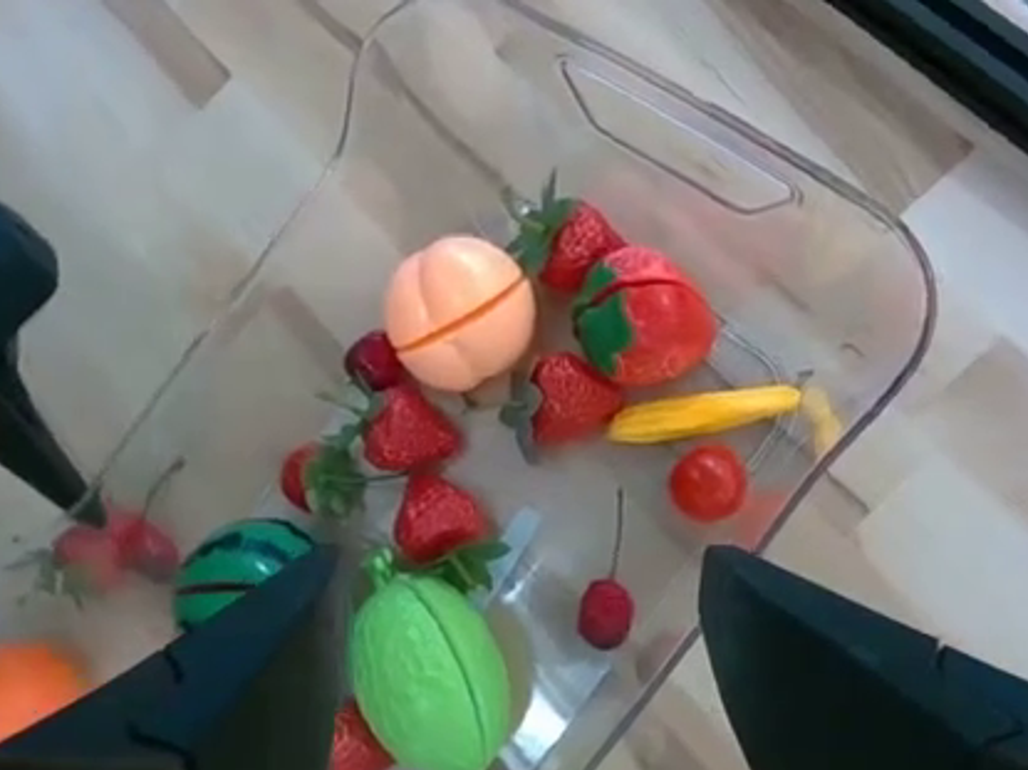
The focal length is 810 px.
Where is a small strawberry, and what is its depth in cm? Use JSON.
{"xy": [563, 238], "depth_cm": 28.3}
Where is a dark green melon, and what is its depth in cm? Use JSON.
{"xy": [251, 548], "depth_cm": 26.5}
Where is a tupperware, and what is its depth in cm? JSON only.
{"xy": [499, 102], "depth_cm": 33.2}
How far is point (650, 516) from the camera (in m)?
0.292
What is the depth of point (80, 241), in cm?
37.0
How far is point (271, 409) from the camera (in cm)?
33.4
